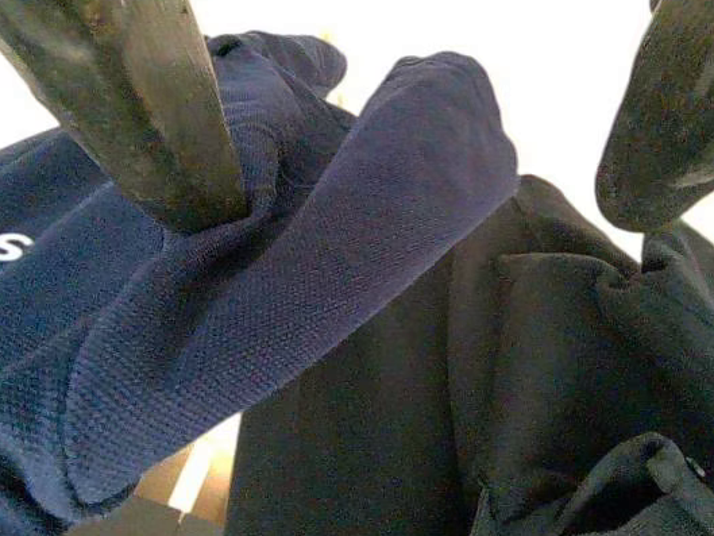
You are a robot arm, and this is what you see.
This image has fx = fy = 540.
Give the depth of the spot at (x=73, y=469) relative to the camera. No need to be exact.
7 centimetres

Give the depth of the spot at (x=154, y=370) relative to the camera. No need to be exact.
8 centimetres

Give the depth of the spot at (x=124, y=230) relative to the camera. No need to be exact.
11 centimetres

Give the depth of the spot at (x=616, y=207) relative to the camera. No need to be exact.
9 centimetres

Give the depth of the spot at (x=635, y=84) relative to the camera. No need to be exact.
8 centimetres

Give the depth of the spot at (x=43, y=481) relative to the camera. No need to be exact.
7 centimetres

